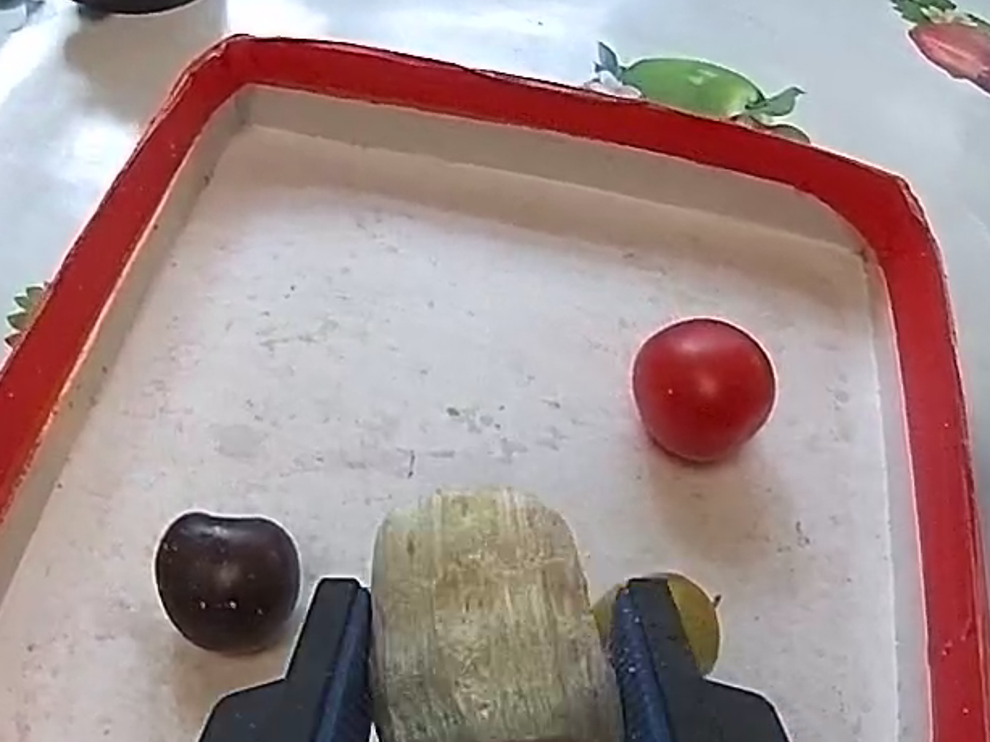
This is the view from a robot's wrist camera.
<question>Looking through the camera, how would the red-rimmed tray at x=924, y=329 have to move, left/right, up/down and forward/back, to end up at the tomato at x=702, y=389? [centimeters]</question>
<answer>7 centimeters to the left; 1 centimeter down; 3 centimeters back.</answer>
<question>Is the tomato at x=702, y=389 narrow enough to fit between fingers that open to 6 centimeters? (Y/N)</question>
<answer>Y.</answer>
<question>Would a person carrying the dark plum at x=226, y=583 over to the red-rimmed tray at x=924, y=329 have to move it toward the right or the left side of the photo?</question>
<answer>Right.</answer>
